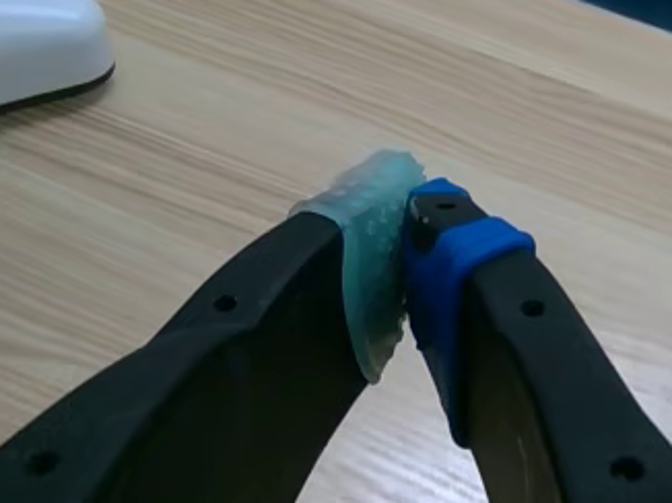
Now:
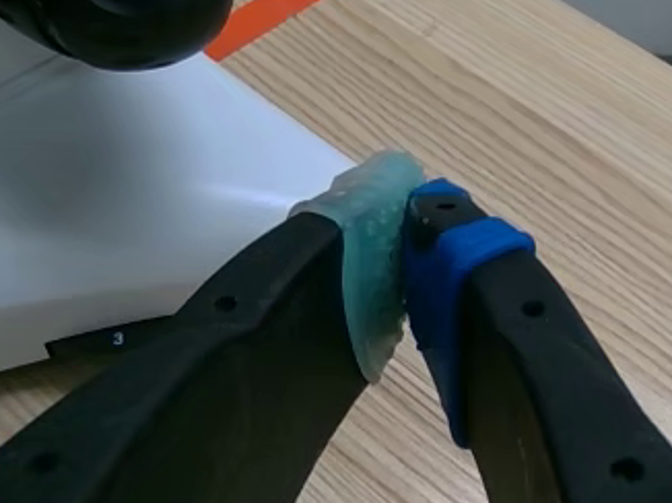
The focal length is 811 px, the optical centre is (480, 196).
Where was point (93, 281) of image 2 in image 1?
out of view
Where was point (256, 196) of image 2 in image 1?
out of view
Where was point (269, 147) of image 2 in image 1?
out of view
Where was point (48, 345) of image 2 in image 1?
out of view
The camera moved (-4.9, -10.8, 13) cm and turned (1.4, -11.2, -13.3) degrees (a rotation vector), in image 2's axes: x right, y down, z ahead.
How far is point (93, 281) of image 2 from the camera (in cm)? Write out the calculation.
Match in image 1: out of view, so can't triangulate
Estimated depth ≈ 21.9 cm
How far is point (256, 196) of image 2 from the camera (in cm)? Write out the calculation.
Match in image 1: out of view, so can't triangulate
Estimated depth ≈ 23.8 cm
